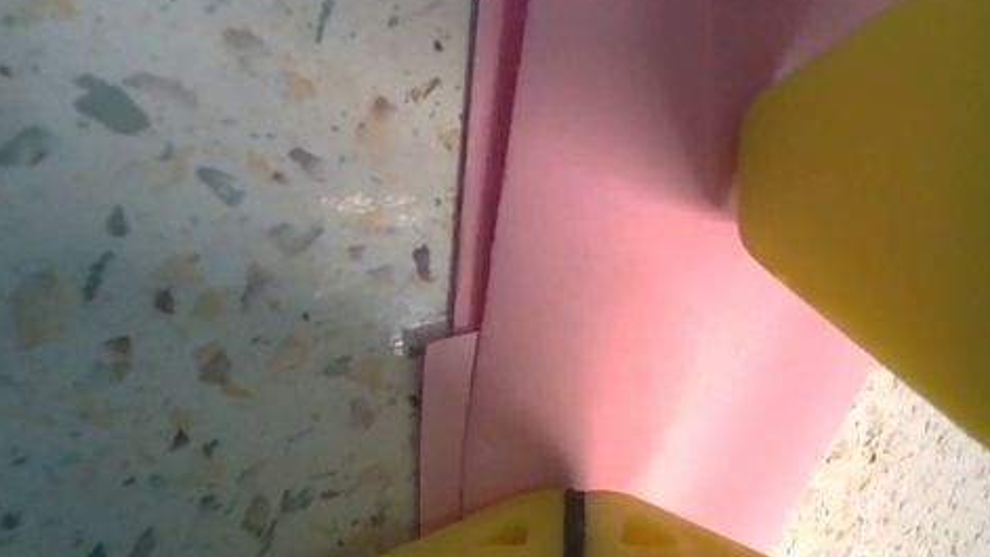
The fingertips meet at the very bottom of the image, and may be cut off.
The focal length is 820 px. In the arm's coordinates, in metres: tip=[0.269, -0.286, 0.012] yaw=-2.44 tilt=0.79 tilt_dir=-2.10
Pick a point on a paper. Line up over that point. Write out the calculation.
Paper: at (650, 368)
Where the gripper would land: (554, 524)
Gap right in the image ≈ 0.012 m
Gap up in the image ≈ 0.017 m
Image right, in the arm's axes = (cos(yaw), sin(yaw)) = (cos(-2.44), sin(-2.44)) = (-0.764, -0.645)
Image up, in the arm's axes = (-sin(yaw), cos(yaw)) = (0.645, -0.764)
Move = gap right × image right + gap up × image up = 0.012 × (-0.764, -0.645) + 0.017 × (0.645, -0.764) = (0.002, -0.021) m
Goal = tip + move = (0.269, -0.286) + (0.002, -0.021) = (0.271, -0.307) m
Distance to move = √(0.002² + (-0.021)²) = 0.021 m
Lined up before the move (within 0.02 m)? 0.021 ≥ 0.02, so no
